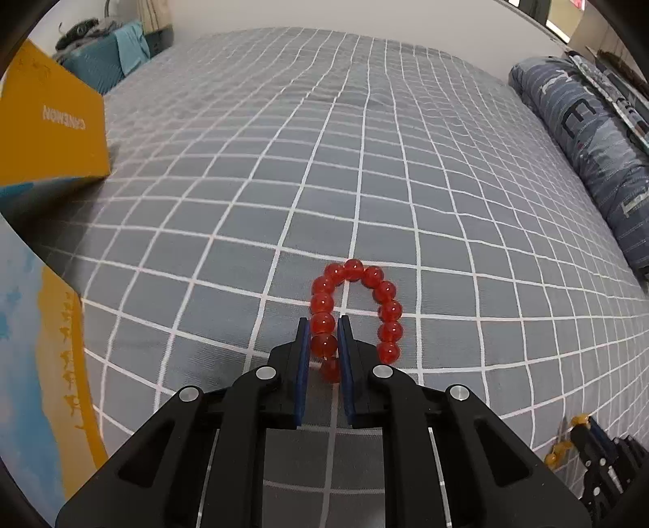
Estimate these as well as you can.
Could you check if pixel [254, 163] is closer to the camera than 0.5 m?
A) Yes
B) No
A

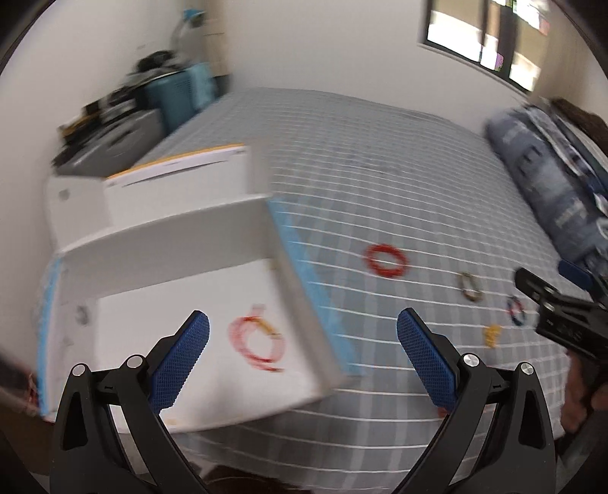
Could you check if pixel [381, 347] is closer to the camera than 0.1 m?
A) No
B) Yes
A

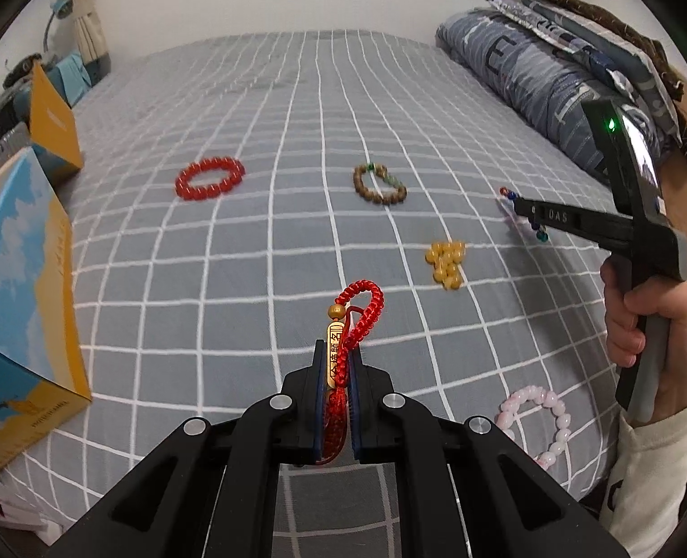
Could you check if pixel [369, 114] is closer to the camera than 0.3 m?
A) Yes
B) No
B

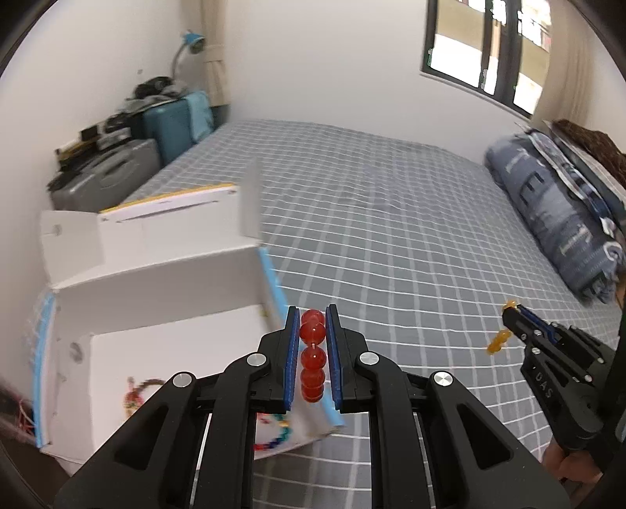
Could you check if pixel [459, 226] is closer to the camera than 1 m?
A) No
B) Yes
B

